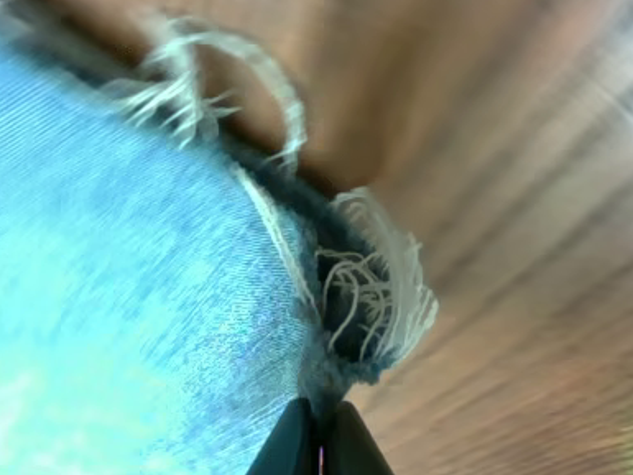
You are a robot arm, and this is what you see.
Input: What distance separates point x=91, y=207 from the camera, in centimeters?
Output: 11.6 centimeters
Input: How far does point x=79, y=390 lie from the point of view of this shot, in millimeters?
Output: 168 millimeters
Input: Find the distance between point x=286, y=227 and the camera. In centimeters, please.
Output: 10.1 centimeters
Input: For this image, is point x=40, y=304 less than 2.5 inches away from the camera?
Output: No
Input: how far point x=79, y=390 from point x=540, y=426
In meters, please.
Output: 0.136 meters
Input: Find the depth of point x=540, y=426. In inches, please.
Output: 5.3 inches
